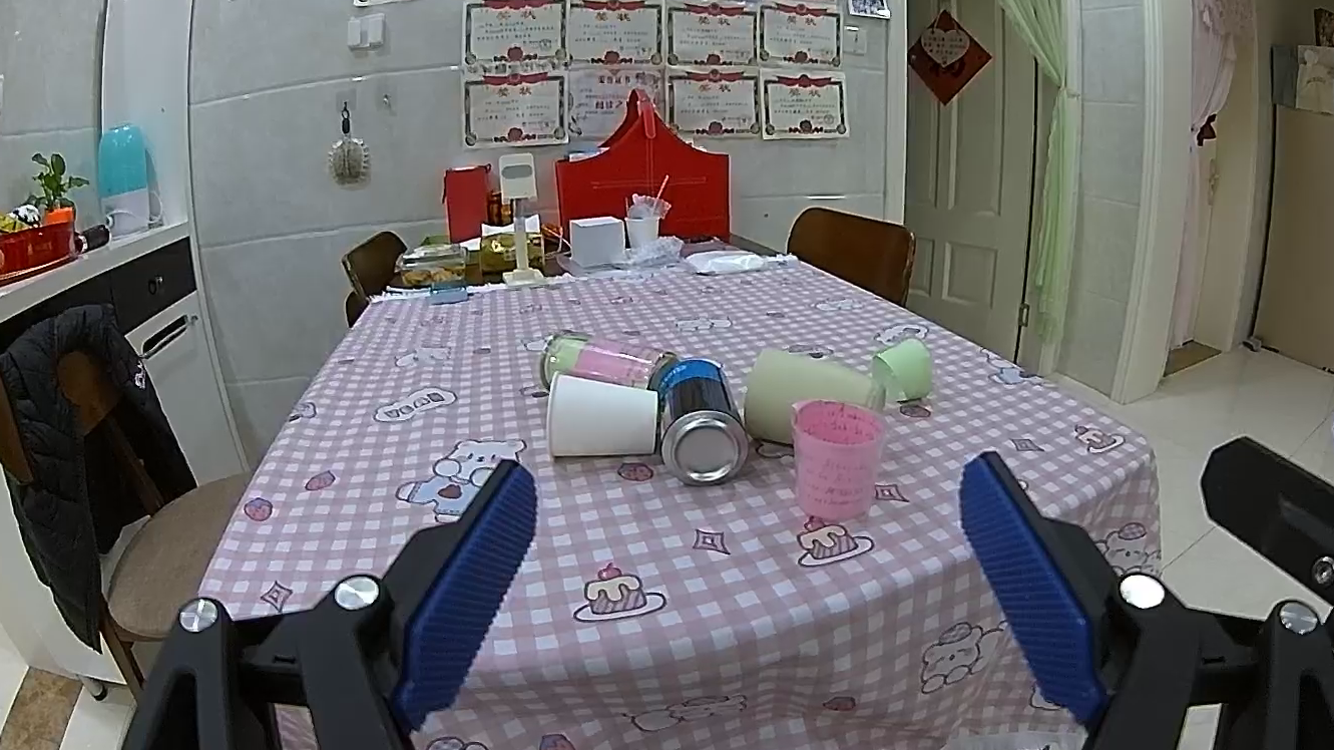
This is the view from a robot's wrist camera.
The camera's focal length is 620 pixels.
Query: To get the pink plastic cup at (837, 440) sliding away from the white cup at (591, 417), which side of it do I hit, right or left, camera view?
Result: Left
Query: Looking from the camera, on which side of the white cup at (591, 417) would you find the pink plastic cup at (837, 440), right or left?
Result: Right
